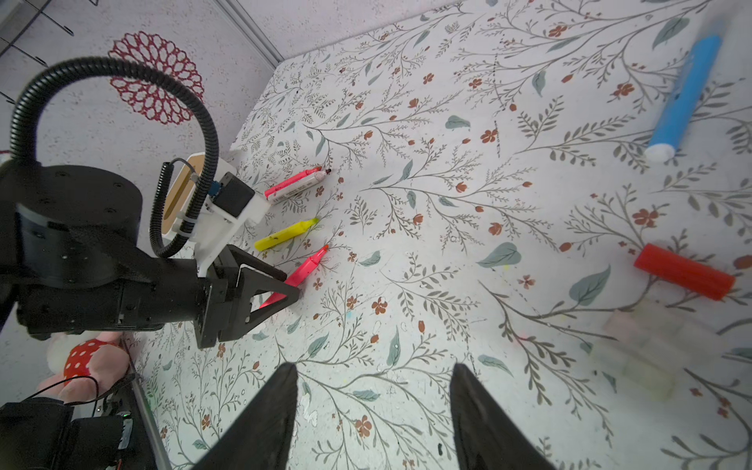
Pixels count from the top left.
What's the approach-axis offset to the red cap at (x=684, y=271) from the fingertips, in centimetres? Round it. 6 centimetres
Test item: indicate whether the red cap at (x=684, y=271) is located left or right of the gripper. right
